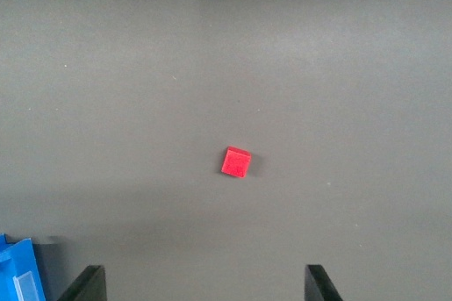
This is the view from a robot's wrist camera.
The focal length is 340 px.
Camera-to-red cube range?
Answer: 532 millimetres
Tell me if the red cube would slide into a 58 millimetres opening without touching the sides.
Answer: yep
